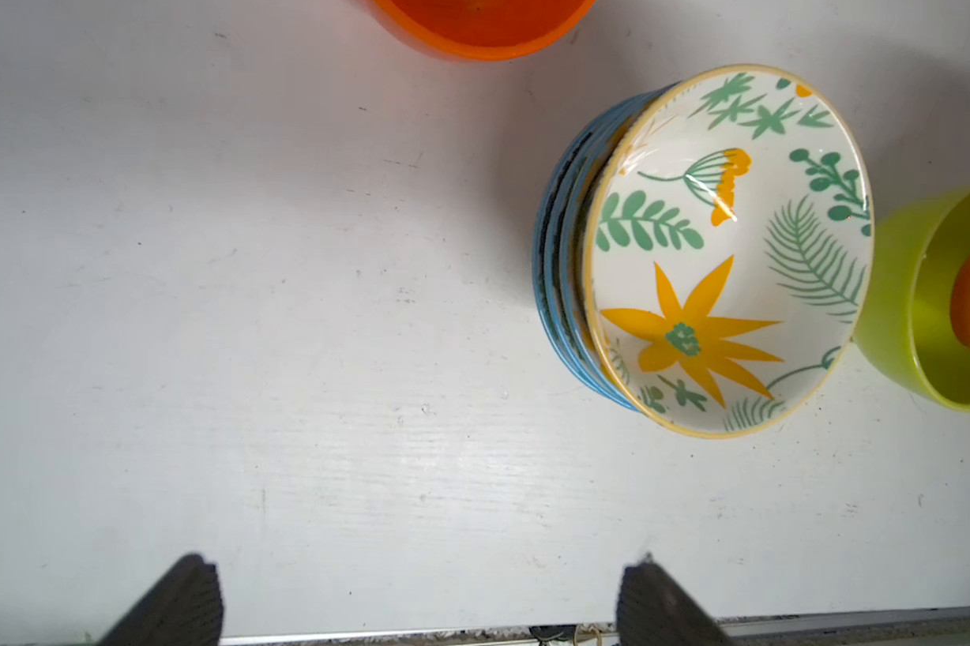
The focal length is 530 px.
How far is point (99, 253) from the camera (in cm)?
21.2
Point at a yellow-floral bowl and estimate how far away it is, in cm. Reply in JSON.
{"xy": [726, 261], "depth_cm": 23.2}
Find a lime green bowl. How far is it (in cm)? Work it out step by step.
Location: (920, 254)
Edge pixels: (923, 395), (960, 190)
Apparent size = √((960 − 923)² + (395 − 190)²) = 208 px
Physical size ≈ 9.7 cm
Depth = focal length × physical size / apparent size = 530 × 9.7 / 208 = 24.7 cm
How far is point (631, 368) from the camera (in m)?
0.20
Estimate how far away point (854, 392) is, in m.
0.33
